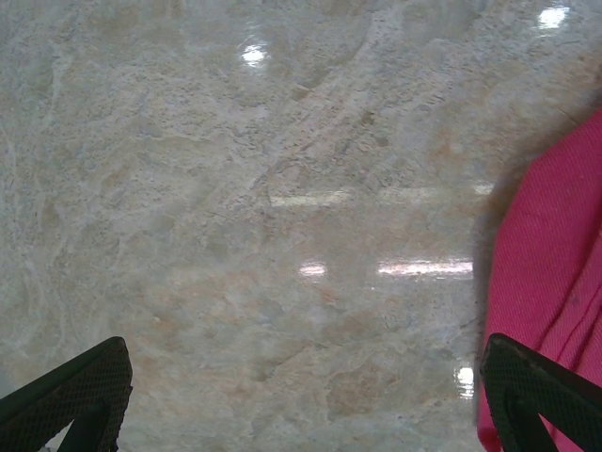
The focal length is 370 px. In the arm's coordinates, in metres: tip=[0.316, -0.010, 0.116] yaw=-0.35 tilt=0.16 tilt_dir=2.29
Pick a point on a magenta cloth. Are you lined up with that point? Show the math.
Magenta cloth: pixel (544, 303)
Where the gripper would land: (334, 212)
Offset right in the picture: about 0.109 m
Offset up in the picture: about -0.041 m
Picture right, in the arm's axes = (cos(yaw), sin(yaw)) = (cos(-0.35), sin(-0.35)) = (0.939, -0.343)
Picture up, in the arm's axes = (-sin(yaw), cos(yaw)) = (0.343, 0.939)
Move = offset right * picture right + offset up * picture up = 0.109 * (0.939, -0.343) + (-0.041) * (0.343, 0.939) = (0.088, -0.076) m
Goal = tip + move = (0.316, -0.010) + (0.088, -0.076) = (0.404, -0.086) m
Distance to move = sqrt(0.088^2 + (-0.076)^2) = 0.116 m
Lined up (within 0.02 m)? 0.116 >= 0.02, so no
